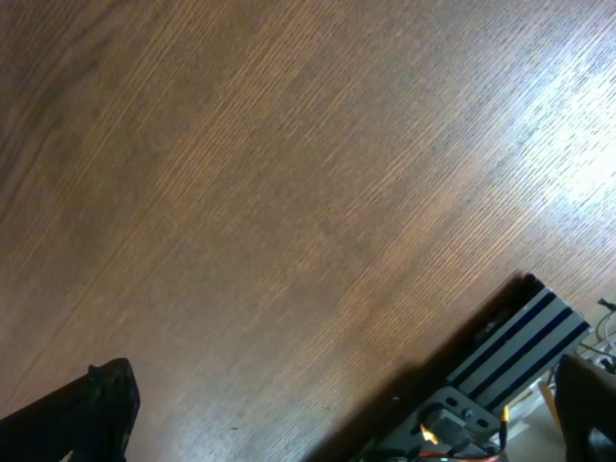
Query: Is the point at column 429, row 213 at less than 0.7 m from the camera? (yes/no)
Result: yes
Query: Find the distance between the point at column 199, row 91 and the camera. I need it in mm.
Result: 265
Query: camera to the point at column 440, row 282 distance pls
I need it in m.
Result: 0.303
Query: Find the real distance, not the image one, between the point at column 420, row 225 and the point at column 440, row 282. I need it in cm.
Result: 4.9
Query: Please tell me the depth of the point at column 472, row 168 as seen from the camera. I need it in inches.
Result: 10.7
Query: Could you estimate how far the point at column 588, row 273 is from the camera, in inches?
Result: 11.6
